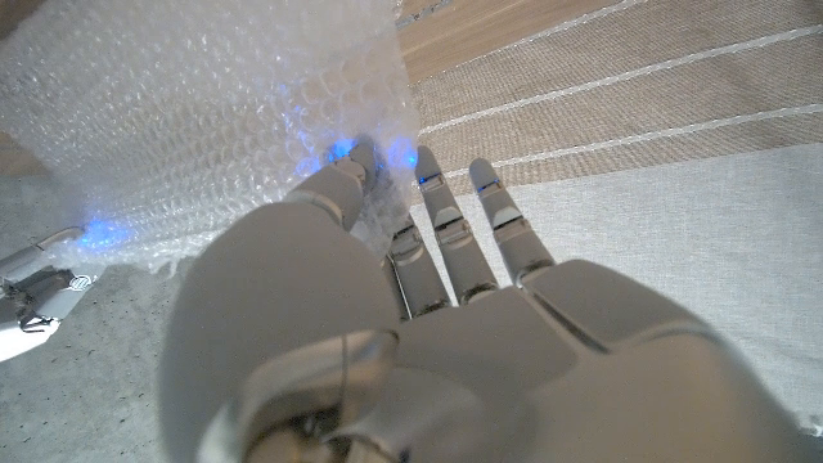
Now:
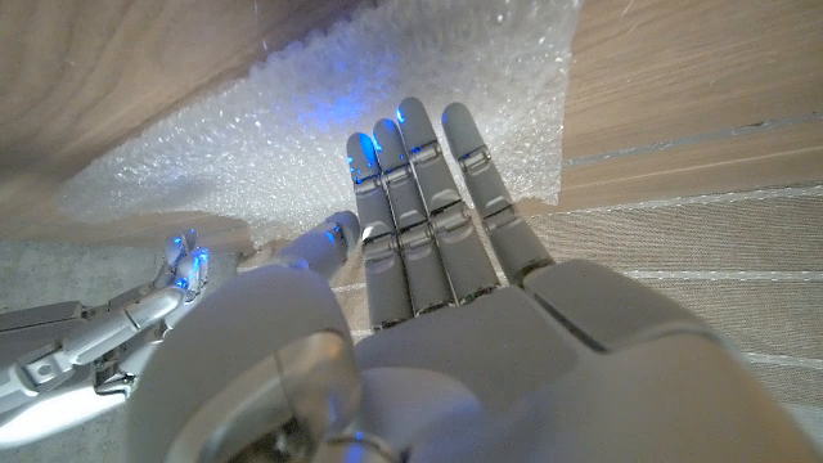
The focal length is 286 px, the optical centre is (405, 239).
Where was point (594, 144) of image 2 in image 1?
out of view
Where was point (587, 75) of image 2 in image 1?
out of view
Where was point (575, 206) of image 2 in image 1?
[502, 40]
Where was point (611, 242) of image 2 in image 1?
[534, 69]
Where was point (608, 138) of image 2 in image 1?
out of view
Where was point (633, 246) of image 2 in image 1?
[551, 68]
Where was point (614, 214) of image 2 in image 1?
[536, 41]
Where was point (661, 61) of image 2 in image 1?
out of view
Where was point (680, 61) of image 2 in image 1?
out of view
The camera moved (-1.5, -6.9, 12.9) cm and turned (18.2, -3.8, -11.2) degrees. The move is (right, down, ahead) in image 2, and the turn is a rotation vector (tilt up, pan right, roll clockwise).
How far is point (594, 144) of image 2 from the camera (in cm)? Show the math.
Match in image 1: out of view, so can't triangulate
Depth by eye ≈ 24.5 cm
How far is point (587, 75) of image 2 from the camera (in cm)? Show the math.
Match in image 1: out of view, so can't triangulate
Depth by eye ≈ 15.7 cm
